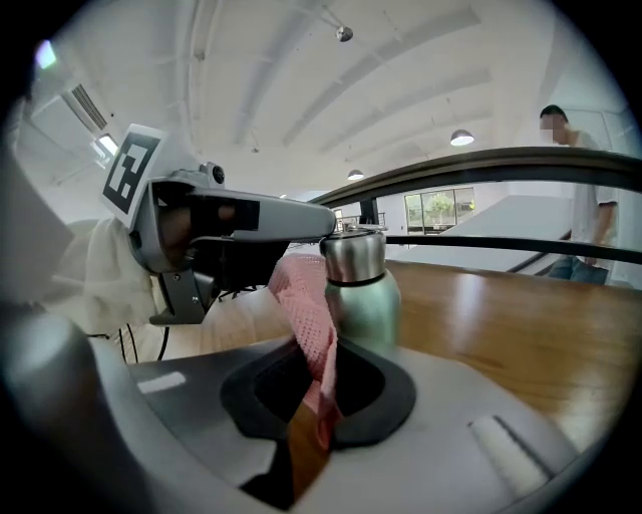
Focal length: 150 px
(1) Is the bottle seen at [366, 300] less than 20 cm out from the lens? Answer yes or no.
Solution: Yes.
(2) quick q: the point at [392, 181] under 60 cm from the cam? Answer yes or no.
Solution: Yes.
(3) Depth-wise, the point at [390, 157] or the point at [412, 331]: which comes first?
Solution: point at [412, 331]
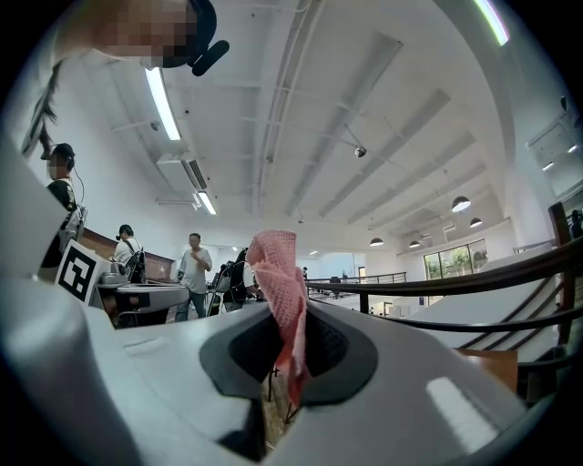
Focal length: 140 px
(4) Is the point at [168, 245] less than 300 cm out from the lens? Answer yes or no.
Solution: No.
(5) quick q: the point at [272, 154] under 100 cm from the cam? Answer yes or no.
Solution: No.
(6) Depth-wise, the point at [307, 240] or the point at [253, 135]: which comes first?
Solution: point at [253, 135]
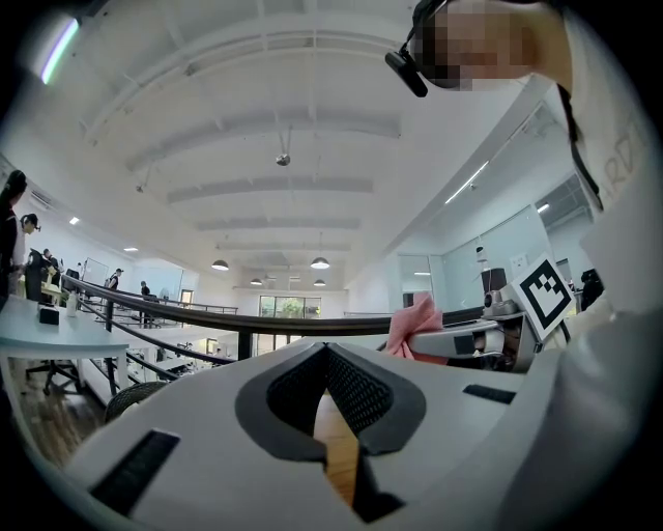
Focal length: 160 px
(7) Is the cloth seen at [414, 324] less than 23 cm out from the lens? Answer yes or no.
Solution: Yes.
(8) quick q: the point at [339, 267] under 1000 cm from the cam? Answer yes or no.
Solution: Yes.
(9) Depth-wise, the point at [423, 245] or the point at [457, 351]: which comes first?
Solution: point at [457, 351]
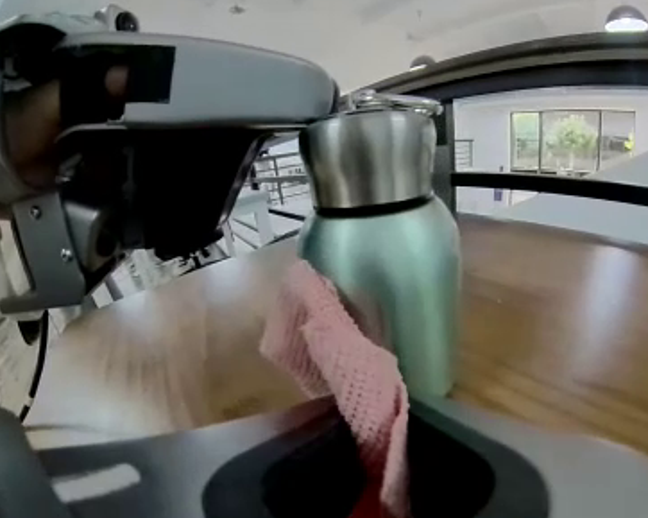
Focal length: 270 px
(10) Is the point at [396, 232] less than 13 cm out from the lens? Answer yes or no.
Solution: Yes.
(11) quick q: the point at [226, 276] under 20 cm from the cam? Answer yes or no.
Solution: No.
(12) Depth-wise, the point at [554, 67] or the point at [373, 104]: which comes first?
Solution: point at [373, 104]
